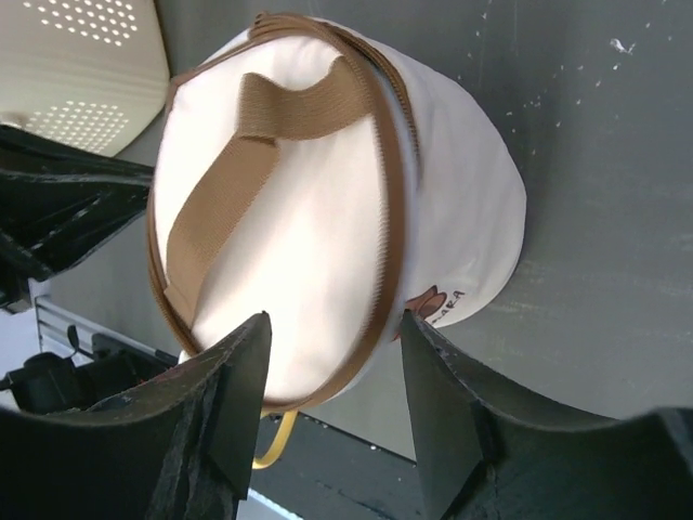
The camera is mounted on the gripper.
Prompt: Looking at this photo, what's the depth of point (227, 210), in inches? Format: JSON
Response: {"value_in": 7}

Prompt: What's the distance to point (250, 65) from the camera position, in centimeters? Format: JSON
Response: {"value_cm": 18}

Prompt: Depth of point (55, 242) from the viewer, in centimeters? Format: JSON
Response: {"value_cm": 22}

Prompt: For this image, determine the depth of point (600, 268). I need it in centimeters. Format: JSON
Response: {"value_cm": 26}

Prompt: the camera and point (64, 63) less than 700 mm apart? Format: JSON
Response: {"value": true}

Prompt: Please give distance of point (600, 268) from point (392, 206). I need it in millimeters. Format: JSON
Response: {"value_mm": 183}

